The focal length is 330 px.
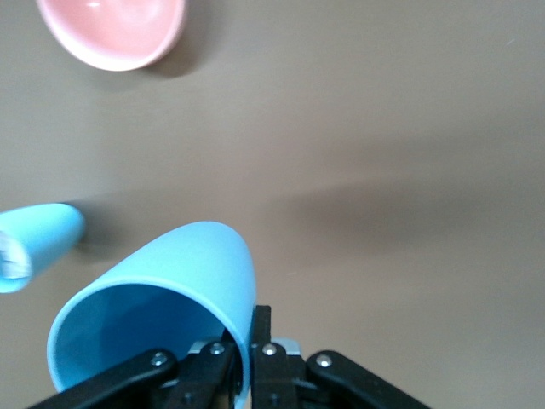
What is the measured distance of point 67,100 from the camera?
0.38 metres

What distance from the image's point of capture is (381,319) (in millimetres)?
423

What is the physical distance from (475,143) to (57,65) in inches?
18.49

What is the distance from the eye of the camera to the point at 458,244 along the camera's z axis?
1.258 ft

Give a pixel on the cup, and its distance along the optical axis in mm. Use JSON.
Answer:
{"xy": [167, 285], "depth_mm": 112}

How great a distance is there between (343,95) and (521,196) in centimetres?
22.7

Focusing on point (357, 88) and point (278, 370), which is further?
point (357, 88)

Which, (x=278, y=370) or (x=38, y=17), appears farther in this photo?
(x=38, y=17)

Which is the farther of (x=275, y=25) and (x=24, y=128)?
(x=24, y=128)

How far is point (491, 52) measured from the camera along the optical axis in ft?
1.06

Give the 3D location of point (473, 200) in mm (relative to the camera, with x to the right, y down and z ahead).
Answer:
(223, -6, 367)

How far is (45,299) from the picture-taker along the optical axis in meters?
0.47

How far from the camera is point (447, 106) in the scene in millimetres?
342

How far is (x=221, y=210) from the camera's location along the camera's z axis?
1.314 feet

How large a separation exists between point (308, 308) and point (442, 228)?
190mm

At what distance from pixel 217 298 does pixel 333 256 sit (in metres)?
0.30

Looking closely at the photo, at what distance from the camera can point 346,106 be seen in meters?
0.35

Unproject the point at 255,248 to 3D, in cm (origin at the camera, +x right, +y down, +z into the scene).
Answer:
(-2.4, 5.3, 41.1)
